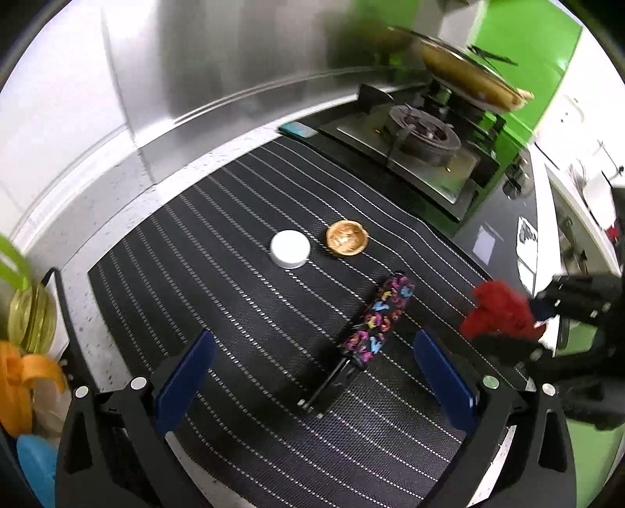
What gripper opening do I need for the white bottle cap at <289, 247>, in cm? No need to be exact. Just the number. 3
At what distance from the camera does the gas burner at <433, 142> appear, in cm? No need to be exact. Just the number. 27
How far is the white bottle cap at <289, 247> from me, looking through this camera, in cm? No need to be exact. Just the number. 20
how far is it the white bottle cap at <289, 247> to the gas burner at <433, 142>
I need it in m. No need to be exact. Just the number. 0.25
